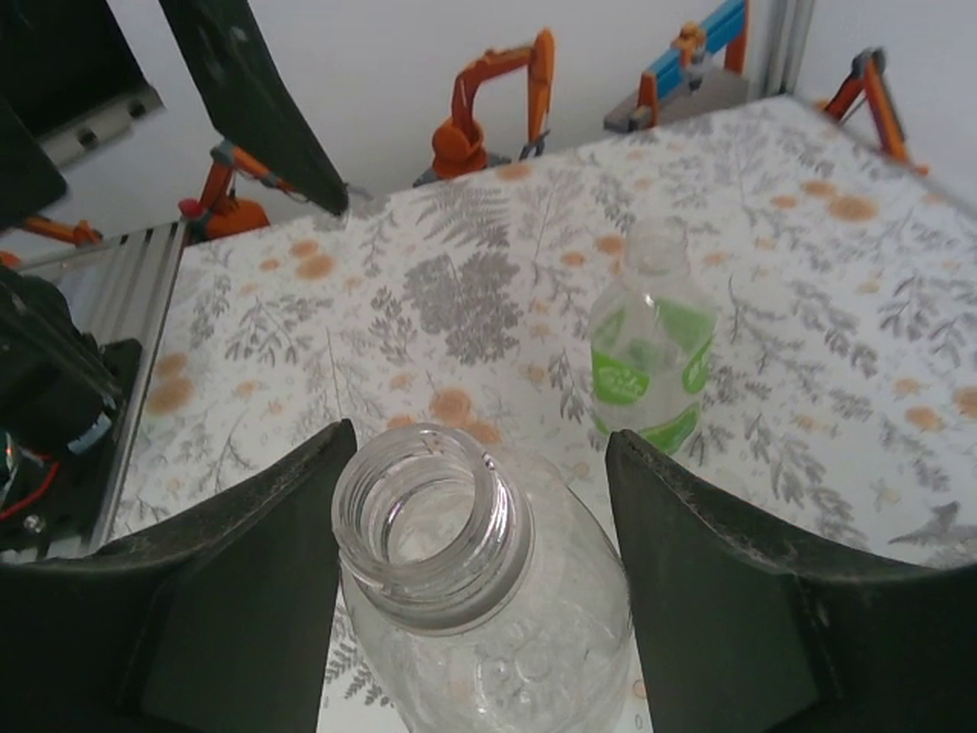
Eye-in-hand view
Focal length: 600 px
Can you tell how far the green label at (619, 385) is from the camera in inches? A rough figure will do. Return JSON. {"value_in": 13}
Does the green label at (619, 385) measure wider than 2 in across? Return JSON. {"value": false}
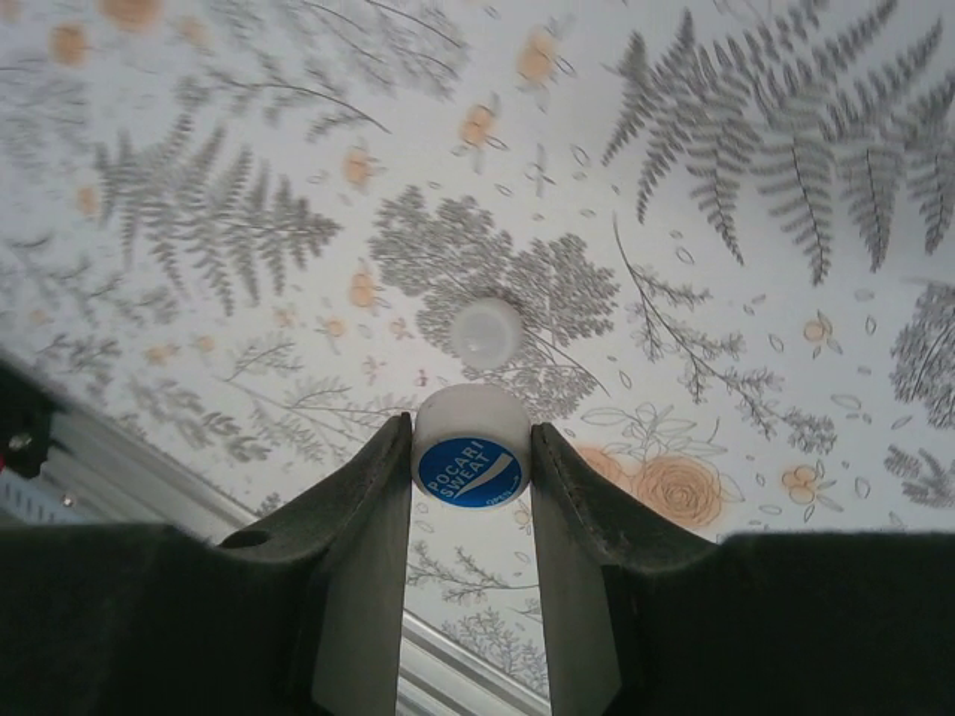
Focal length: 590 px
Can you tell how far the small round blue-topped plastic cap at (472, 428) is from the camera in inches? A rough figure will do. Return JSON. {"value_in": 5}
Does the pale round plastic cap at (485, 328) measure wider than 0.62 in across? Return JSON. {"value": true}
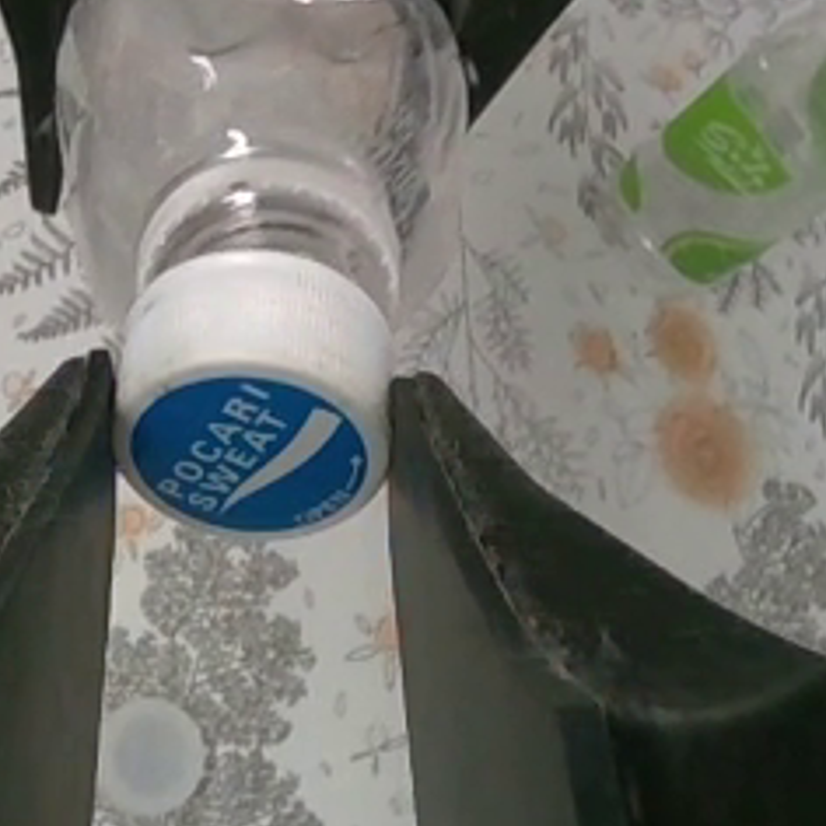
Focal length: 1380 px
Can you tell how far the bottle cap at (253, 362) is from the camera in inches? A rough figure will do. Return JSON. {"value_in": 5}
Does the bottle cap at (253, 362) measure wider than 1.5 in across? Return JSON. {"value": false}
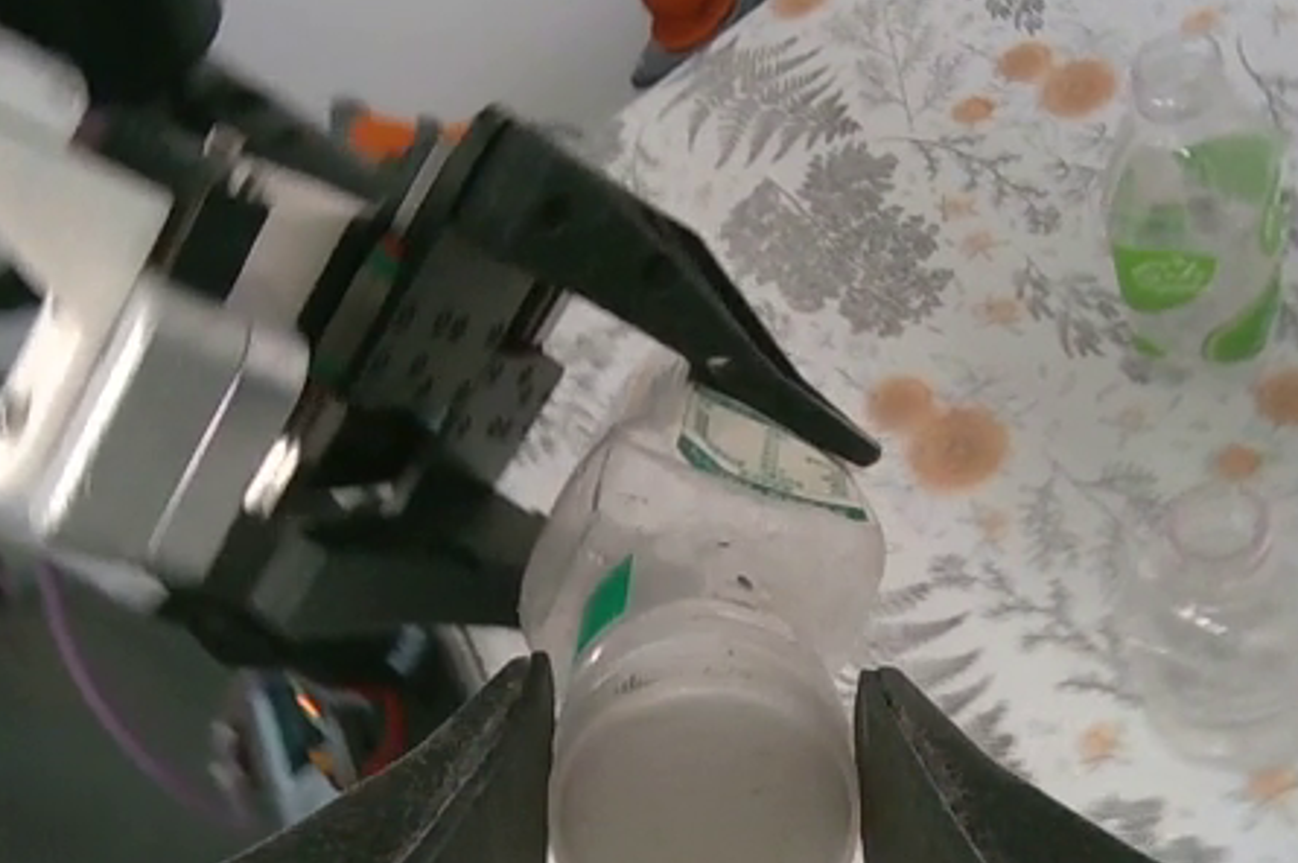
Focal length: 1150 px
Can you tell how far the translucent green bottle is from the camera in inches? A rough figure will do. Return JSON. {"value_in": 16}
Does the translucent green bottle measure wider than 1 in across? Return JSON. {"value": true}
